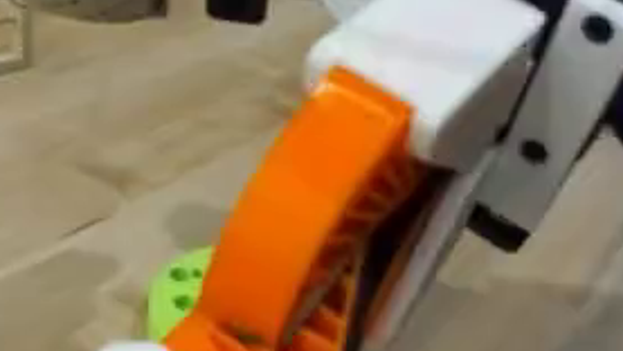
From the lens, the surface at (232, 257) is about 139 millimeters away.
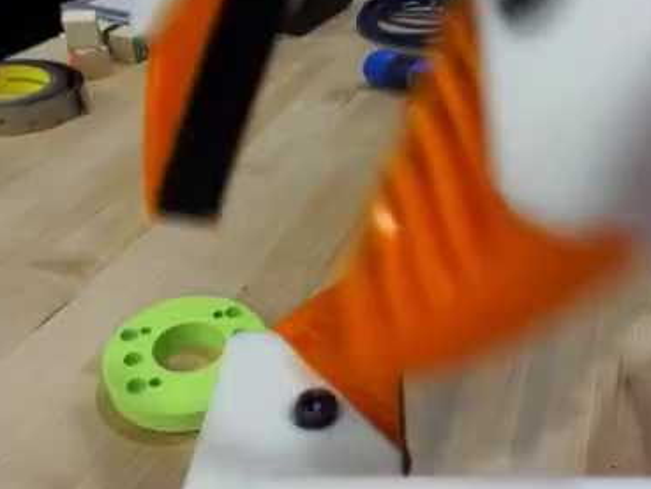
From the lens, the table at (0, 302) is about 420 millimeters away.
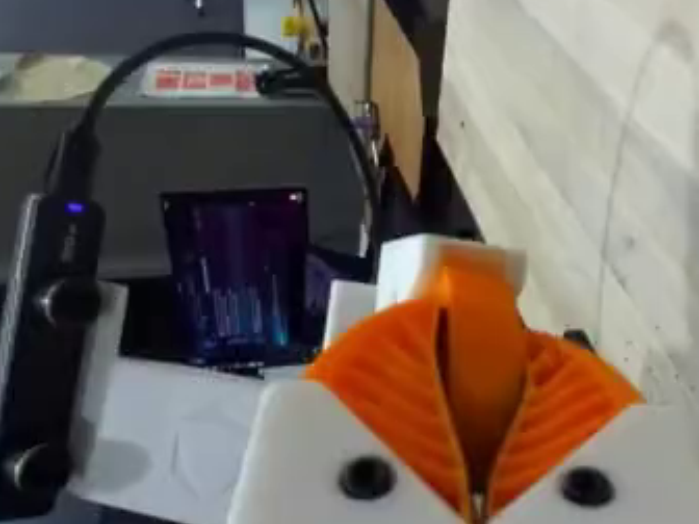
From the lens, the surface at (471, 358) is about 175 millimeters away.
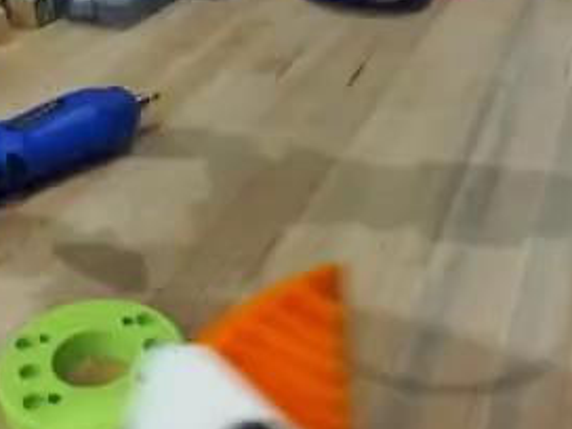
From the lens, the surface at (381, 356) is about 395 millimeters away.
